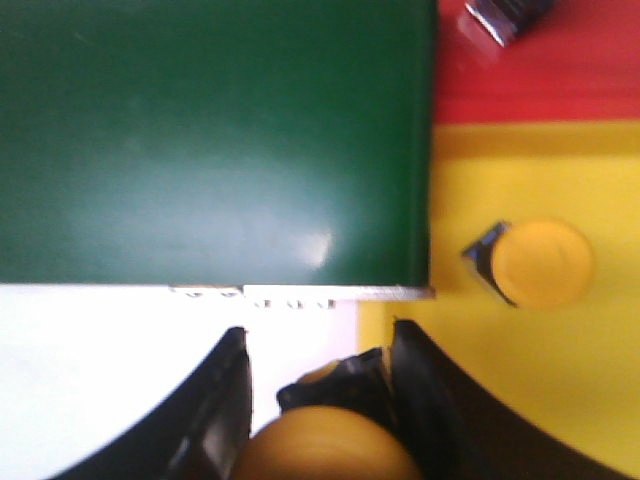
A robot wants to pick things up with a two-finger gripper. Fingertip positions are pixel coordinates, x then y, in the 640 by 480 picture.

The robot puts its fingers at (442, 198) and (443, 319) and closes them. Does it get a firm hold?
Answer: No

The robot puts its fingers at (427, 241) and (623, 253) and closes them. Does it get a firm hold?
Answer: Yes

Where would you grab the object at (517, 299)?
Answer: [[519, 199], [525, 328]]

